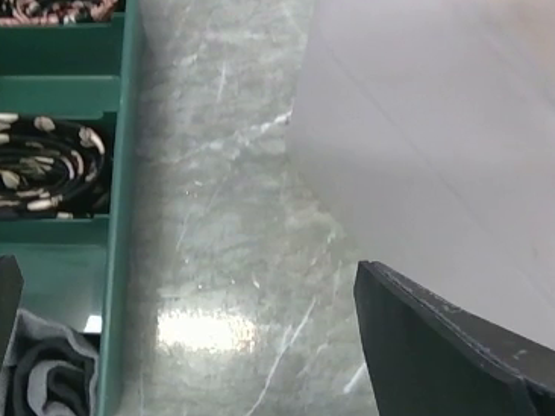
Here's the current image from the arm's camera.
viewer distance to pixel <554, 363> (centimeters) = 8.8
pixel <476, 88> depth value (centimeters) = 18.5
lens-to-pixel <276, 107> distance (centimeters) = 40.6
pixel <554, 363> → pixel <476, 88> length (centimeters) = 11.4
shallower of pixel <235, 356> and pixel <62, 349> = pixel <62, 349>
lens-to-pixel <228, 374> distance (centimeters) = 35.9
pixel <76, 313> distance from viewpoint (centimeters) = 35.9
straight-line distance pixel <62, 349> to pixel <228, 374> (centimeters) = 11.2
